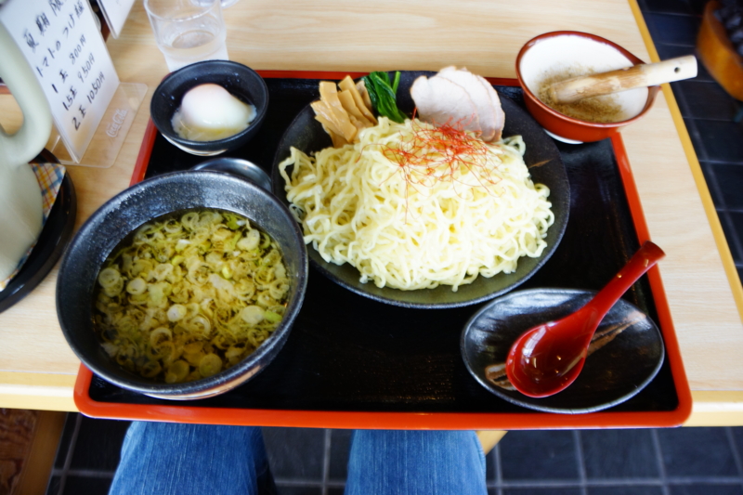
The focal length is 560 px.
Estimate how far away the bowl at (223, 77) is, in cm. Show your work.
Edges: (150, 107), (267, 107)
Actual span ≈ 10.3 cm
Span in the image = 267 - 150 = 117 px
Distance from the camera = focal length × actual span / span in the image = 560 × 10.3 / 117 = 49.3 cm
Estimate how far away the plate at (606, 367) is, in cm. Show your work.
Edges: (460, 346), (665, 355)
Actual span ≈ 14.9 cm
Span in the image = √((665 - 460)² + (355 - 346)²) = 205 px
Distance from the camera = focal length × actual span / span in the image = 560 × 14.9 / 205 = 40.7 cm
